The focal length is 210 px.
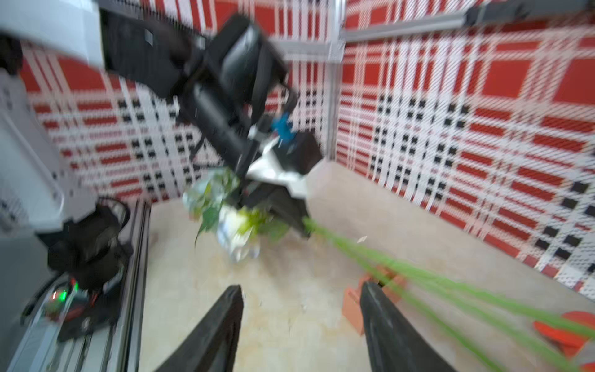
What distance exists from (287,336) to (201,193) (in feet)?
0.824

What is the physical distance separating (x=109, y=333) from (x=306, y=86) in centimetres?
82.7

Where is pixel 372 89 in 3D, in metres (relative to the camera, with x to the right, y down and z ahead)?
(0.252, -0.303, 0.727)

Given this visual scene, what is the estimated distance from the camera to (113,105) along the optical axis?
0.545 metres

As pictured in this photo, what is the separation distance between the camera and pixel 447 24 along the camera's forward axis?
0.472m

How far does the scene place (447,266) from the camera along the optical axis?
448 mm

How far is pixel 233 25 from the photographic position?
0.662 feet

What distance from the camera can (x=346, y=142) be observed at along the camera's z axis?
898 millimetres

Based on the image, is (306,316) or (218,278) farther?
(218,278)

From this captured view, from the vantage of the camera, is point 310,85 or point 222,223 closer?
point 222,223

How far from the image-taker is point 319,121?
0.915 meters

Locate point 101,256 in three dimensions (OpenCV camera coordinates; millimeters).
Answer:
(-344, 119, 360)

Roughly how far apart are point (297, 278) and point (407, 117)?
1.807 ft

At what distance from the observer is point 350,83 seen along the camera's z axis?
79.9 centimetres

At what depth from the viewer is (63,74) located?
48.0 cm

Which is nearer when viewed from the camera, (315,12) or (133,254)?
(133,254)

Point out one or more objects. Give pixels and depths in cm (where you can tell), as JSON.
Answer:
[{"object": "bouquet", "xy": [235, 232], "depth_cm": 29.0}, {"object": "small orange tape", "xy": [352, 305], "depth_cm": 33.0}, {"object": "orange toy", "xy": [560, 335]}]

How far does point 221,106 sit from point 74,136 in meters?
0.571
